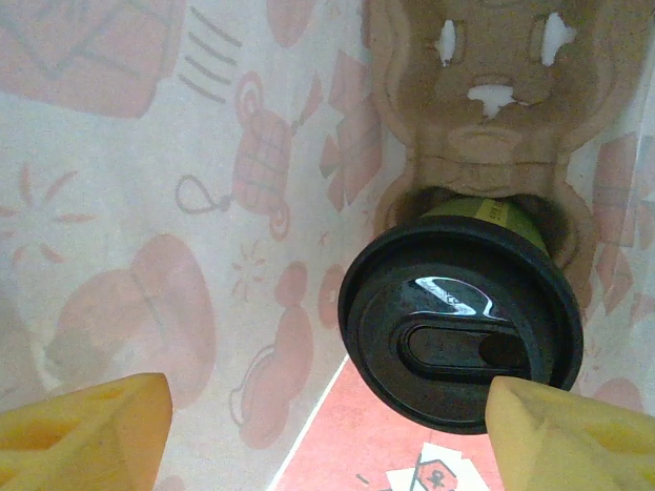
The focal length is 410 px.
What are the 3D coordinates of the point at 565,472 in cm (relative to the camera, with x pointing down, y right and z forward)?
(3.7, 3.8, 6.6)

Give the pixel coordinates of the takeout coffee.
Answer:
(461,336)

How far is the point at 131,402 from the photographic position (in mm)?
77

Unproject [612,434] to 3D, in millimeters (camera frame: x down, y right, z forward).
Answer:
(33, 50, 72)

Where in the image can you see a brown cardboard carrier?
(495, 110)

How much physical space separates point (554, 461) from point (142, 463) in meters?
0.076

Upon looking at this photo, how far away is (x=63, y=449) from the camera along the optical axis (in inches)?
2.39

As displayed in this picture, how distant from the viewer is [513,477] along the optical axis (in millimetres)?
83

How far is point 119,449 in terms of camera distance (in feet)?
0.236

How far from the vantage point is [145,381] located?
0.084 metres

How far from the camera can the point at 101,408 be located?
0.239 feet

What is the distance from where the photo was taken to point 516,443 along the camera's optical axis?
82 mm

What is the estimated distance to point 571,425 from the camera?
69 mm
